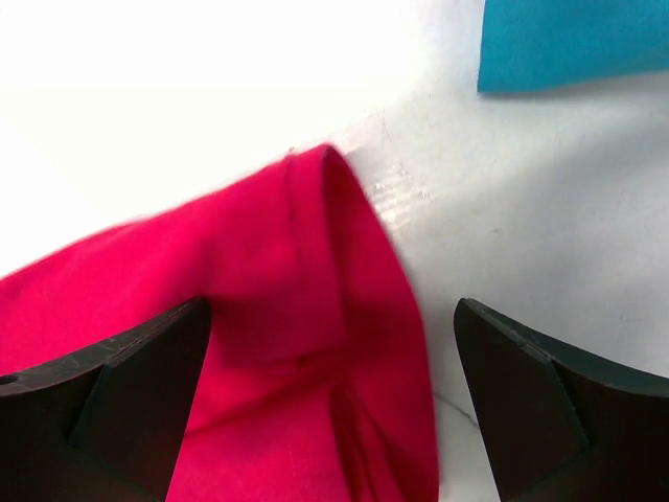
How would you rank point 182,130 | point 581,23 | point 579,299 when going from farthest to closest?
point 182,130 > point 579,299 > point 581,23

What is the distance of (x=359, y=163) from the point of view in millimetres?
161

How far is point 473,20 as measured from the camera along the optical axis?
150 millimetres

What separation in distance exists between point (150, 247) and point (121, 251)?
0.043ft

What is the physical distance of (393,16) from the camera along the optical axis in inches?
6.17

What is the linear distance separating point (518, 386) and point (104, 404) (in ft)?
0.299

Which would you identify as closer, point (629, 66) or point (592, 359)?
point (592, 359)

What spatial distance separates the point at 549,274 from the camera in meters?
0.146

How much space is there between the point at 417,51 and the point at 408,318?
0.100 m

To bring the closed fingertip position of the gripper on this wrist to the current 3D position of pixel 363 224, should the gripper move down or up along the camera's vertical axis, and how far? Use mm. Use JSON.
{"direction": "up", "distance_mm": 28}

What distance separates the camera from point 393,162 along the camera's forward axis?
0.517ft

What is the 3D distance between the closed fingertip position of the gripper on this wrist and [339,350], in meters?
0.020

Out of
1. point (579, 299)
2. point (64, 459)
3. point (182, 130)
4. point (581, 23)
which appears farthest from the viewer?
point (182, 130)

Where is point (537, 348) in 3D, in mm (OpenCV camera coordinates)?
(46, 22, 92)

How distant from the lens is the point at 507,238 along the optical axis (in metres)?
0.149

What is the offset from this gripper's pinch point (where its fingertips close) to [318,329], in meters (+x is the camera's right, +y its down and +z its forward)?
(-0.002, 0.010, -0.004)

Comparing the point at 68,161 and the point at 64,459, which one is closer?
the point at 64,459

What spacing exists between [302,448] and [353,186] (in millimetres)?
101

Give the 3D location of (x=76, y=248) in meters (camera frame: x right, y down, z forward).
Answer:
(-0.102, 0.000, 0.162)

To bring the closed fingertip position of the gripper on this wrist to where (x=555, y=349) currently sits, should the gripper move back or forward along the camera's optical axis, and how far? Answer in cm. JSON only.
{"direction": "back", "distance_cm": 5.8}

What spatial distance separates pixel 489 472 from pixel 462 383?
0.034 meters

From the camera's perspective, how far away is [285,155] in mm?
167

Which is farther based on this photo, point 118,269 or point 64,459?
point 118,269

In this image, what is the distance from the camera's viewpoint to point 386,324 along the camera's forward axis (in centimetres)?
15.0

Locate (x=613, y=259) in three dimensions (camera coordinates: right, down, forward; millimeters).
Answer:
(98, 4, 142)

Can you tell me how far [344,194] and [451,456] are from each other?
107 millimetres

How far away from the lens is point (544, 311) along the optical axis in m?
0.147
